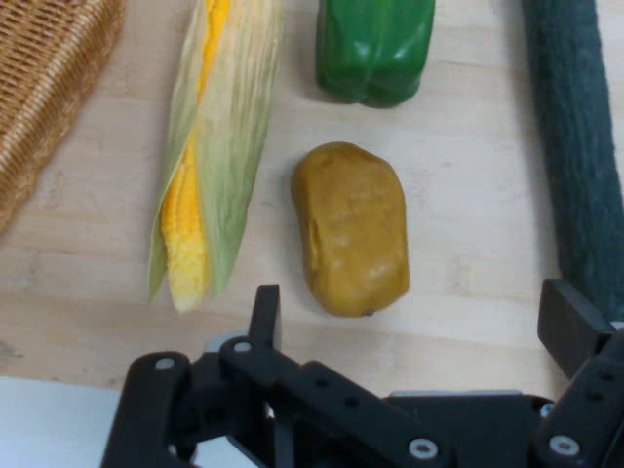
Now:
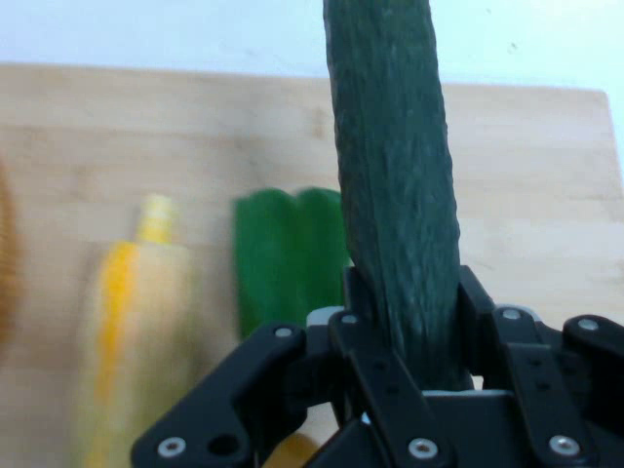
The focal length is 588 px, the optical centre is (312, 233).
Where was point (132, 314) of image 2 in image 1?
[236, 33]
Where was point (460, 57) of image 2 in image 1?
out of view
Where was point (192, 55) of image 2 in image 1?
out of view
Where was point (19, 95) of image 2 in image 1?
out of view
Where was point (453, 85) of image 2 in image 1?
out of view
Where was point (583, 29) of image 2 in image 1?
out of view
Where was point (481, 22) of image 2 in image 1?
out of view
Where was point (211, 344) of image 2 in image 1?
[295, 95]
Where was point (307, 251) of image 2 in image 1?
out of view
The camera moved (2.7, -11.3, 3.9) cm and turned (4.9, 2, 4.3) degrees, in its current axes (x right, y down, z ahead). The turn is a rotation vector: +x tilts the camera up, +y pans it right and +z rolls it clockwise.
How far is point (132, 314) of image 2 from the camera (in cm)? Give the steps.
Match in image 1: (236, 33)
Lens distortion: small
Corrected for the turn = (236, 33) rotated by (-4.9, -2, -4.3) degrees = (204, 94)
Parallax in y = 94 − 314 = -220 px
Pixels from centre = 94 − 233 = -139 px
Depth = (focal length × move down − pixels from centre × move ahead) / parallax = (588 × (-11.3) − (-139) × 3.9) / (-220) = (-6644.4 − (-542.1)) / (-220) = -6102.3 / (-220) = 27.7 cm
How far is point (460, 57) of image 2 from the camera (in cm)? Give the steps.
Match in image 1: out of view, so can't triangulate
Depth by eye ≈ 40.2 cm
